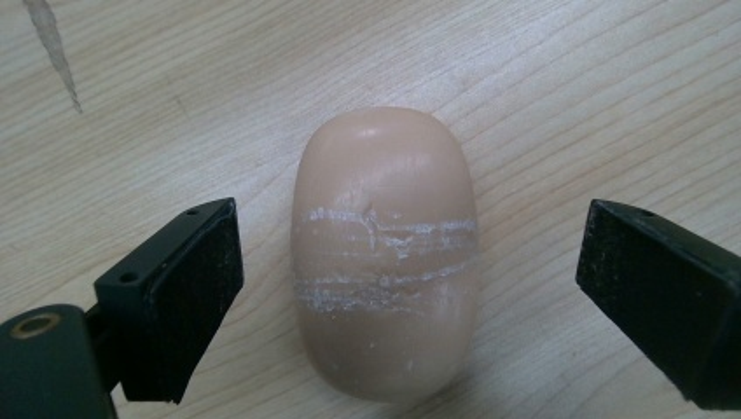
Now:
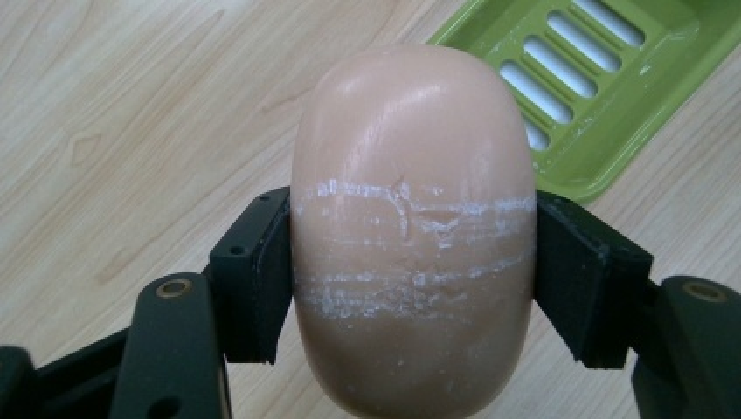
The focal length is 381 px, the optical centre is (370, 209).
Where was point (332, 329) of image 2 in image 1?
moved
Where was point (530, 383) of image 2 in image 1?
out of view
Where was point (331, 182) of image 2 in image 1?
moved
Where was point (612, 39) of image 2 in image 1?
out of view
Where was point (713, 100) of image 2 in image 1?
out of view
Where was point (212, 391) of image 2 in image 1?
on the gripper
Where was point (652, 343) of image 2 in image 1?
on the gripper
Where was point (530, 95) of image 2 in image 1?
out of view
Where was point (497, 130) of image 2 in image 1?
moved
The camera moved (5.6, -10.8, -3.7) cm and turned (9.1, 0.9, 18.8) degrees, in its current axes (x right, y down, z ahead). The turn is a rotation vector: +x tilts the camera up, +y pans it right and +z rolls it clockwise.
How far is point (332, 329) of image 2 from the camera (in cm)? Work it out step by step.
Match in image 1: it moved, so can't triangulate
Depth by eye: about 7.9 cm
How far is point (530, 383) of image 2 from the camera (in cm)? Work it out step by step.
Match in image 1: out of view, so can't triangulate
Depth by eye: about 17.1 cm
